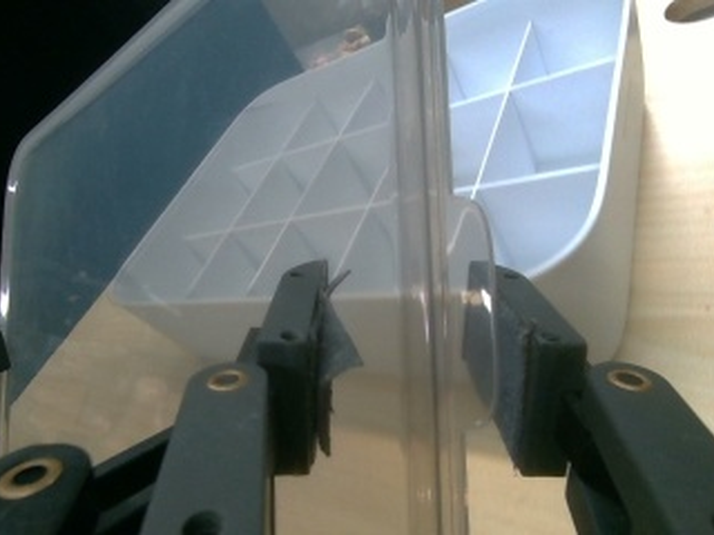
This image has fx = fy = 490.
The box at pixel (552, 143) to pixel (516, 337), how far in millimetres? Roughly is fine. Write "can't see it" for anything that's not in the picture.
I get 239 millimetres.
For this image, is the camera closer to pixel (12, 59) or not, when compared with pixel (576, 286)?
no
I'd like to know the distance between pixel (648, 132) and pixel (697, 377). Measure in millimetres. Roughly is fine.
I'd say 162 millimetres.
